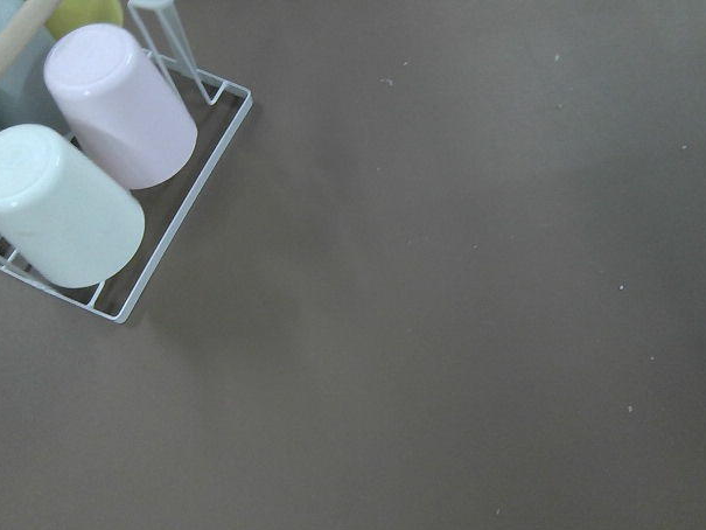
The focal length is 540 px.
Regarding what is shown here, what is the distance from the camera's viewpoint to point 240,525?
1.264 feet

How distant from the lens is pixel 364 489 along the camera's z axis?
0.398 meters

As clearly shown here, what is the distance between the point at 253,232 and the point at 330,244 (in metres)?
0.068

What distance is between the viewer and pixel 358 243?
0.472m

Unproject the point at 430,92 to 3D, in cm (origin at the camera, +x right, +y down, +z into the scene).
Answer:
(7.5, -16.9, 53.5)

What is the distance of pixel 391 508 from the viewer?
1.294 feet

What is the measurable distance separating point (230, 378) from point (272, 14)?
374 mm

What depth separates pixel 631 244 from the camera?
483 millimetres

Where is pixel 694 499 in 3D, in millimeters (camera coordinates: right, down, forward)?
(258, 177, 406)

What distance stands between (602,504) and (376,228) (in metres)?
0.279

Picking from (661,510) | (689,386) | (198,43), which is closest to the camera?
(661,510)

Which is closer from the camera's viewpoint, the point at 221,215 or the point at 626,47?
the point at 221,215

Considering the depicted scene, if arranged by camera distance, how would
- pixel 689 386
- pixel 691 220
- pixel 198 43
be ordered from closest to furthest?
pixel 689 386, pixel 691 220, pixel 198 43

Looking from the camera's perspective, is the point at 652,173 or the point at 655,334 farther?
the point at 652,173

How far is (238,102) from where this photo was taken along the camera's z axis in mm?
519

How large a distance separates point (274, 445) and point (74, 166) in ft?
0.783

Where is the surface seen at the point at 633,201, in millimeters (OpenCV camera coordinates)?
(256, -58, 499)

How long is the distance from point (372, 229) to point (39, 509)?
332 mm

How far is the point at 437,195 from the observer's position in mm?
493

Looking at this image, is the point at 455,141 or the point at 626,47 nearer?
the point at 455,141

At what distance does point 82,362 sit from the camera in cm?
42.2

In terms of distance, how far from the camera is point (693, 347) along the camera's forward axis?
1.478 feet

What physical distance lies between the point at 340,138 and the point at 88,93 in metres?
0.244
